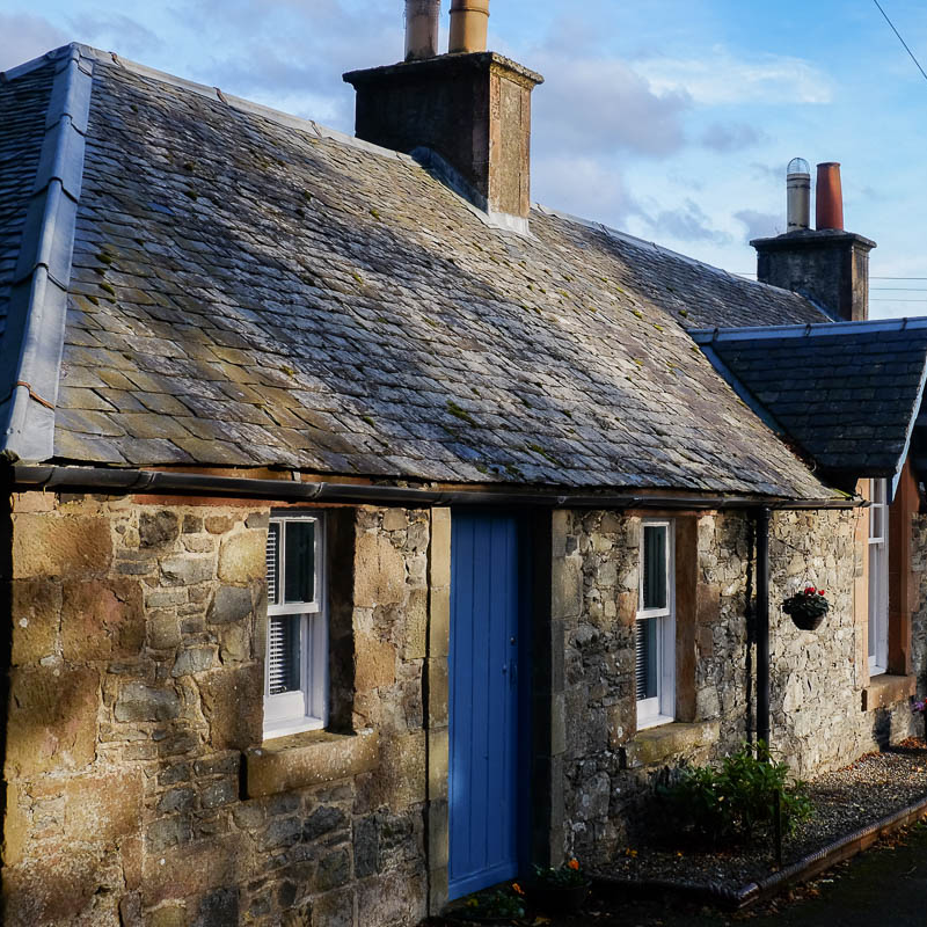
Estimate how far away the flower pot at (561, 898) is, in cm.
784.0
